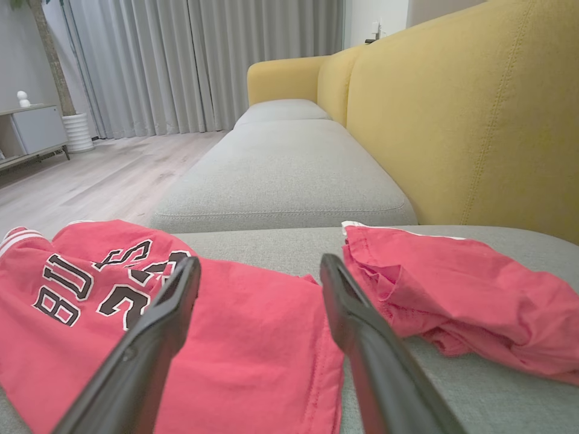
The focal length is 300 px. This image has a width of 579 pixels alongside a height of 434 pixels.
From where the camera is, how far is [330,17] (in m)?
3.194

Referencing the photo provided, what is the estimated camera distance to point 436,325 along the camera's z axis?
0.209 m

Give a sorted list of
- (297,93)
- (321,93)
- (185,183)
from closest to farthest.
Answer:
(185,183) → (321,93) → (297,93)

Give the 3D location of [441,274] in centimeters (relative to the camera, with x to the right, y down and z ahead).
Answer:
(12.3, 4.7, 25.2)

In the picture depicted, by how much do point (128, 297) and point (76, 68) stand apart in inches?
162.85

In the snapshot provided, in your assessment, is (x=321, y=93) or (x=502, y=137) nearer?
(x=502, y=137)

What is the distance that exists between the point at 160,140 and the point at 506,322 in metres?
3.478

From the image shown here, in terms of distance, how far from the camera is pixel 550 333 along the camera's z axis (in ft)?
0.643

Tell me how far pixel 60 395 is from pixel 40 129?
291.3cm

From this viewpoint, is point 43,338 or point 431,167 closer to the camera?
point 43,338

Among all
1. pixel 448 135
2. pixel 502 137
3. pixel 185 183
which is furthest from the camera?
pixel 185 183

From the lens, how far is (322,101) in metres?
2.153

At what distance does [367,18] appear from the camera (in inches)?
90.17

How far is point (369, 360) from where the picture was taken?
68 millimetres

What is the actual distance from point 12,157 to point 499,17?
288.3 centimetres

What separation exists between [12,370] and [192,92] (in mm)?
3666

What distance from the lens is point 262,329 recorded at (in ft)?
0.689

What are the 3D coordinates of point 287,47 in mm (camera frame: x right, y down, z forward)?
(-32, -1785, 3279)

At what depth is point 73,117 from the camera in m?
2.705

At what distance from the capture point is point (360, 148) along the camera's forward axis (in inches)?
37.48

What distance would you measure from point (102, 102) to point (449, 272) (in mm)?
4149

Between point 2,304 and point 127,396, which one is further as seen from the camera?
point 2,304

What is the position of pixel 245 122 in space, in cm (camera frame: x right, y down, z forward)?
(-25.7, -55.0, 175.3)
